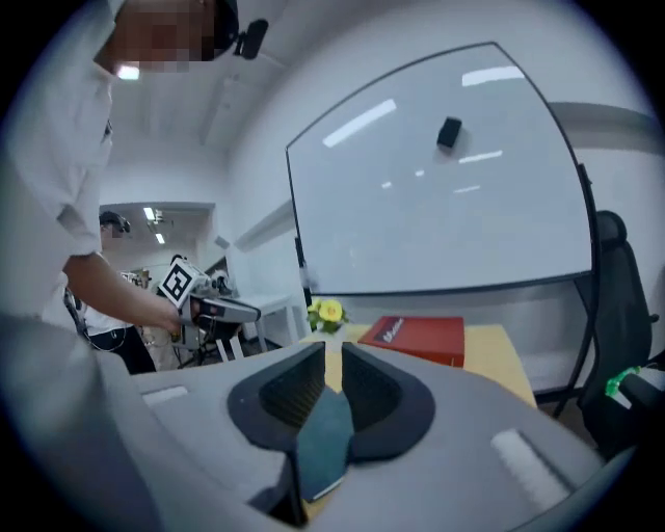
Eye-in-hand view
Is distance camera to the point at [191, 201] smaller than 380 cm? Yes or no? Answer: yes
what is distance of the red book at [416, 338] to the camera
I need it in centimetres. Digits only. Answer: 33.6
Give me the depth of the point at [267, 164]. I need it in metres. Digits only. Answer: 1.326
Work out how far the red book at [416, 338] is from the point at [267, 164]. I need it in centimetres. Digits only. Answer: 171.9
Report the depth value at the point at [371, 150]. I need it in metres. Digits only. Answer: 0.546
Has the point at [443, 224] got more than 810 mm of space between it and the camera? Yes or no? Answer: no
